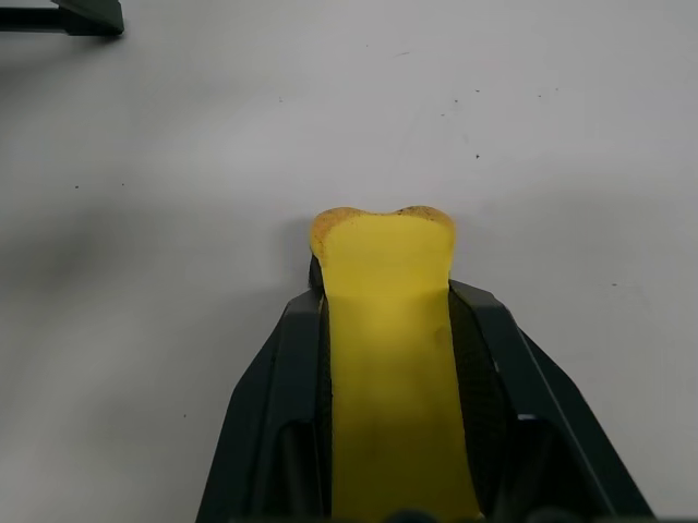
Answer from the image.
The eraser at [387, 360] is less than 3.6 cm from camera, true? No
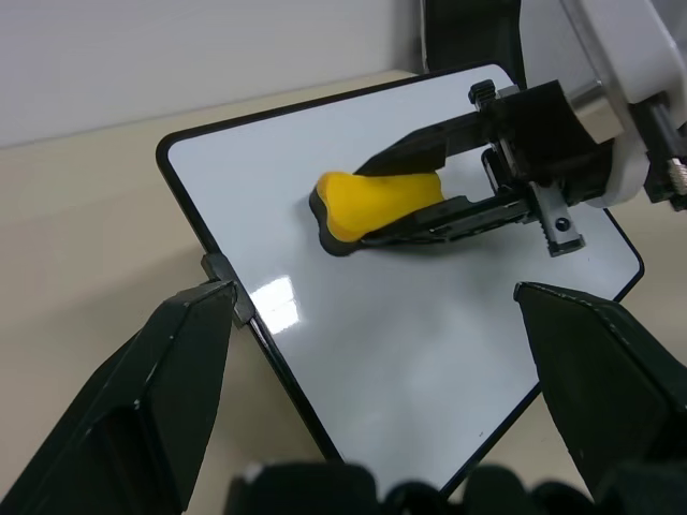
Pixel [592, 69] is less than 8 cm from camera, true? No
